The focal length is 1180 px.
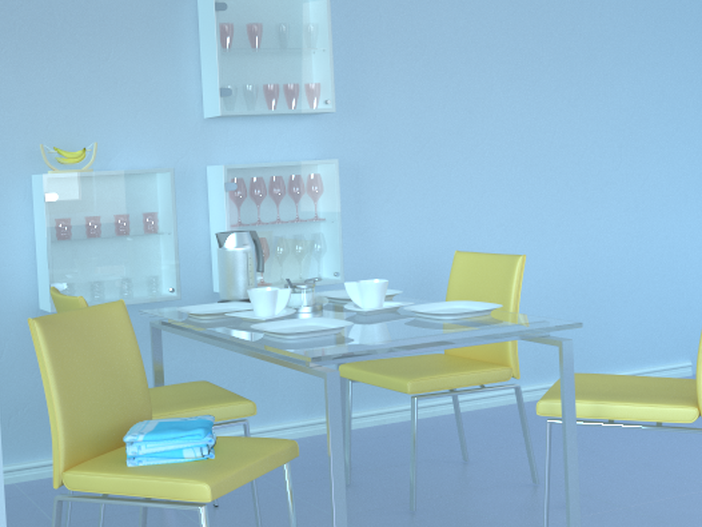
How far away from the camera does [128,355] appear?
2807 millimetres

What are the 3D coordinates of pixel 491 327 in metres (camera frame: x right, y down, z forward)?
(0.34, 0.15, 2.88)

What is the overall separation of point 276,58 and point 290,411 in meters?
1.30

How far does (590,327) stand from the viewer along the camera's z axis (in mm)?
5056

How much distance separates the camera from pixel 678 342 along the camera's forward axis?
5.29 meters

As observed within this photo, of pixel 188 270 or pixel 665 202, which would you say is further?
pixel 665 202

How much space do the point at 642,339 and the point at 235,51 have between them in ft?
7.43

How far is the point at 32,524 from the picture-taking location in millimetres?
3429

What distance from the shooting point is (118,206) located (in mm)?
3878

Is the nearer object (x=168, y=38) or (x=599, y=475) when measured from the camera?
(x=599, y=475)

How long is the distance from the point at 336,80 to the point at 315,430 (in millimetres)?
1309

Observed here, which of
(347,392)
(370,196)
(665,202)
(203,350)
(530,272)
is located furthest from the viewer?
(665,202)

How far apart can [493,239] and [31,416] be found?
1.95 metres

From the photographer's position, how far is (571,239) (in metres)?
4.99

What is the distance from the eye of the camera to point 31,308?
12.8 ft

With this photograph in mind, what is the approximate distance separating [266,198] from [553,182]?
138 cm

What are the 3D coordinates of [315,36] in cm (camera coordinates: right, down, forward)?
(-13, -81, 420)

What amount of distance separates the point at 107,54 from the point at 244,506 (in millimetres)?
1597

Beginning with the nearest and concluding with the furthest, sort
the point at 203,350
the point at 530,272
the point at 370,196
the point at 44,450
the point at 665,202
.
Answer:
the point at 44,450, the point at 203,350, the point at 370,196, the point at 530,272, the point at 665,202

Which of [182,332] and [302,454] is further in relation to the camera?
[302,454]

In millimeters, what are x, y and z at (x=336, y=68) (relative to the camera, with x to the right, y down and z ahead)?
(-53, -732, 4424)

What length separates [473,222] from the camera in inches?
187

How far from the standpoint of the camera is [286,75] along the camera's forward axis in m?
4.15
